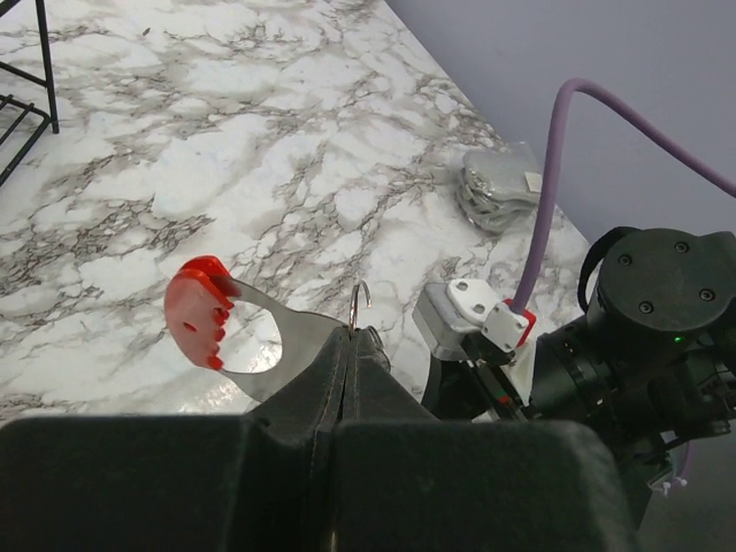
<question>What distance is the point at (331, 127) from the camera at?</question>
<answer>The camera is 587 millimeters from the point at (331, 127).</answer>
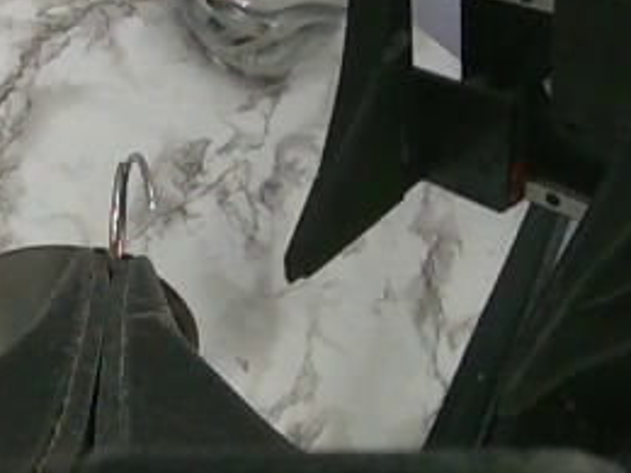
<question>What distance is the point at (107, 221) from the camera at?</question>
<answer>The camera is 513 millimeters from the point at (107, 221).</answer>
